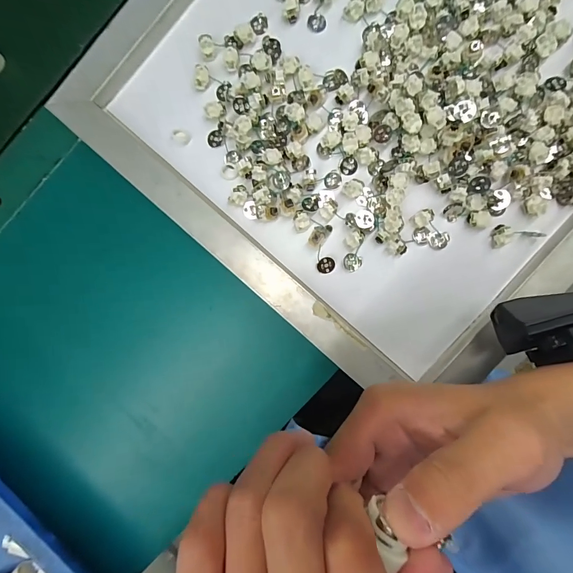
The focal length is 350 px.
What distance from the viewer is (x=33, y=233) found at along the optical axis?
336 millimetres

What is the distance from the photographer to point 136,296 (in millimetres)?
433

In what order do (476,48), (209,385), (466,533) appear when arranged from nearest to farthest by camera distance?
(466,533)
(476,48)
(209,385)

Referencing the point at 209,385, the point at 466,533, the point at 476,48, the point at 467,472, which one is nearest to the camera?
the point at 467,472

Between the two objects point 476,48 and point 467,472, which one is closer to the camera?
point 467,472

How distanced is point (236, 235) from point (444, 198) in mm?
175

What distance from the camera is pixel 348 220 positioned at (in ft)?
0.963

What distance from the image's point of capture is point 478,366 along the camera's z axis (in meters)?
0.277

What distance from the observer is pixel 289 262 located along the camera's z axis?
0.983 ft

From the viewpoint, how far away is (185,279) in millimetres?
471

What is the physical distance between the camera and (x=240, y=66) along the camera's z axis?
29.8 centimetres

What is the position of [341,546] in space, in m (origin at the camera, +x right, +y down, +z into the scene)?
(0.018, 0.083, 0.112)

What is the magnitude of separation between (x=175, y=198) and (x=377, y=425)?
22.6cm

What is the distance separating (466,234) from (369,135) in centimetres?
11.5

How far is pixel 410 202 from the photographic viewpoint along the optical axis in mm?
296

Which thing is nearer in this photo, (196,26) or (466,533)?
(466,533)

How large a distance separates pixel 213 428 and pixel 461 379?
0.346 m

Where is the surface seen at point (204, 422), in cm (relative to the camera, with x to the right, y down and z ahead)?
(-11.4, 18.9, 48.6)

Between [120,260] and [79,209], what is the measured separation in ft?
0.233

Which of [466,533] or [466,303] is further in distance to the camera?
[466,303]

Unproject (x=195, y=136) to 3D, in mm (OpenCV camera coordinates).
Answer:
(-79, -130, 305)

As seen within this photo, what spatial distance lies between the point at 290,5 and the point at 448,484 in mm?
348

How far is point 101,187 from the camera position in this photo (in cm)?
37.7
